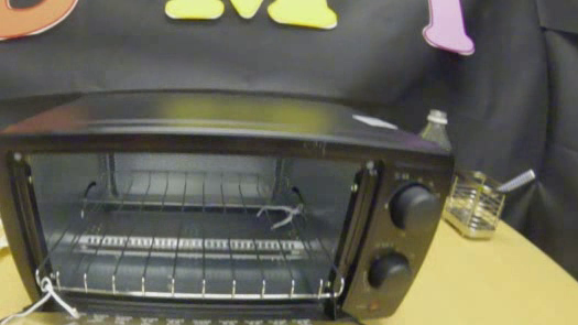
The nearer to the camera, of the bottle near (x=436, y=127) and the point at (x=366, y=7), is the bottle near (x=436, y=127).
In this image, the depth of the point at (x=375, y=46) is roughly 71.9 cm.
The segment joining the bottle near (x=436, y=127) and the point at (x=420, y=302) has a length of 27.3 cm.
